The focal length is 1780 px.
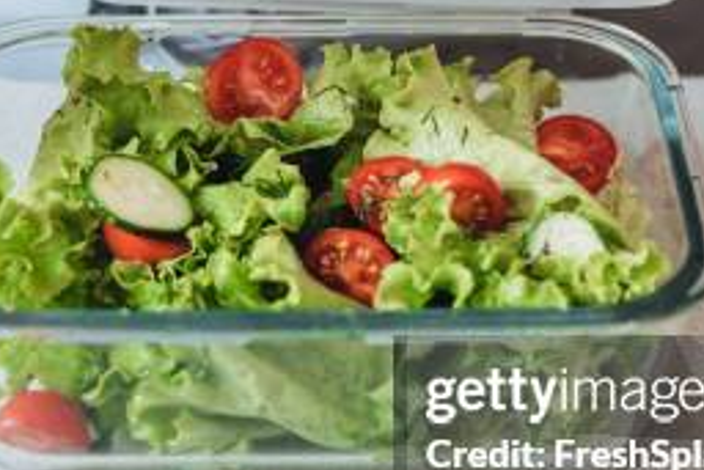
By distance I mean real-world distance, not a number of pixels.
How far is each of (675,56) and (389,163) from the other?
50 centimetres

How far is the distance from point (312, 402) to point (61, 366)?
0.10 metres

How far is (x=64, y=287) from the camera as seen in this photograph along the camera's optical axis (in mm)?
722

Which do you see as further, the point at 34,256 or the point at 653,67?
the point at 653,67

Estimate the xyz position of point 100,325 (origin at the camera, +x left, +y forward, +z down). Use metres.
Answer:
(0.09, 0.67, 0.03)

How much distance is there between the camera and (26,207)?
0.74 metres

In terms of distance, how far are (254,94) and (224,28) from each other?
8 cm

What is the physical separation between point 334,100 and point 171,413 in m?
0.18

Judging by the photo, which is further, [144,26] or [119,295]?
[144,26]

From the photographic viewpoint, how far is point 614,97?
87 cm

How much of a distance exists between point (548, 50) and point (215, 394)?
0.95 feet

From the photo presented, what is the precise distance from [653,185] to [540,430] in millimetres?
135

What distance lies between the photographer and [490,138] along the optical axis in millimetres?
787

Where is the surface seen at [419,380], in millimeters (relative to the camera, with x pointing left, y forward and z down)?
(-26, 702, 57)

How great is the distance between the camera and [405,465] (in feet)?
2.49

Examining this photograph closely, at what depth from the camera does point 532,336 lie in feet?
2.25

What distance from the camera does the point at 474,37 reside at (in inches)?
34.8

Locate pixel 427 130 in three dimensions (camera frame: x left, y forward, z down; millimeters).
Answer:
(-33, 794, -46)

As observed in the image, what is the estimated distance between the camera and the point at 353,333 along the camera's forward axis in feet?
2.20

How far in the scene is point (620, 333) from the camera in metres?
0.70

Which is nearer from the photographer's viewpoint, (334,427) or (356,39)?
(334,427)
